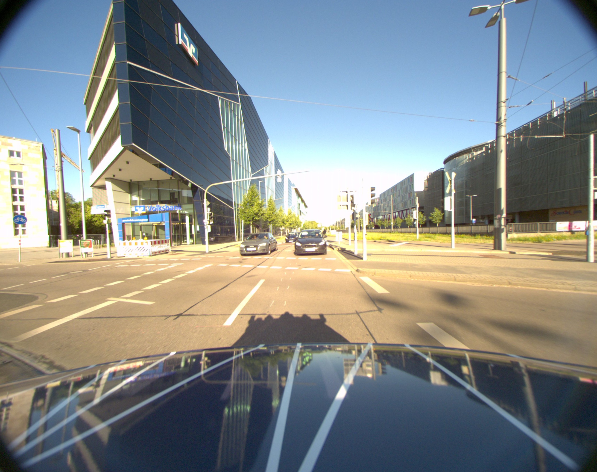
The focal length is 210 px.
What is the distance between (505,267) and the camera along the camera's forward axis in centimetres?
598

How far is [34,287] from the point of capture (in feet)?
23.0

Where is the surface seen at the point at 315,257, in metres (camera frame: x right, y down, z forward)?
(0.62, 0.74, 8.28)

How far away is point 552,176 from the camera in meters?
40.6

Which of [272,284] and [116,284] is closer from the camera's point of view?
[272,284]

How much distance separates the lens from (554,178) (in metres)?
40.6

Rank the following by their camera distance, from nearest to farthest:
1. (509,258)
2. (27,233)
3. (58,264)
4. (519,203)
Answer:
(509,258) → (58,264) → (27,233) → (519,203)

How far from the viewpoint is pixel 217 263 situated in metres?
10.6

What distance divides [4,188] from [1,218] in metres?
4.07

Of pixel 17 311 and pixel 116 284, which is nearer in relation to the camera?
pixel 17 311

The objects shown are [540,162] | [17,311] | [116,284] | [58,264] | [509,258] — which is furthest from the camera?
[540,162]

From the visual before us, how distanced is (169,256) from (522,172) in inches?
2765

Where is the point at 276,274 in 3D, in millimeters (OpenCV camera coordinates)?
(-838, 1298, 7483)

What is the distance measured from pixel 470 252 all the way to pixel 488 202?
6499 cm

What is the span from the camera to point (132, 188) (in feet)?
88.2

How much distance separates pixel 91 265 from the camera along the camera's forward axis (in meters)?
11.2

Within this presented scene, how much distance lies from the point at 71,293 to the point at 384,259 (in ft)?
32.4

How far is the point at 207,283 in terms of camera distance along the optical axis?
6706 millimetres

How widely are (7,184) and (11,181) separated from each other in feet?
2.18

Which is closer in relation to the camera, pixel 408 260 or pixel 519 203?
pixel 408 260

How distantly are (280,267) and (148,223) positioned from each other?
2890cm

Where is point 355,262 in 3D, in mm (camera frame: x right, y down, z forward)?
(1906, 837, 7210)

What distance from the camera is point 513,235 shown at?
57.8ft
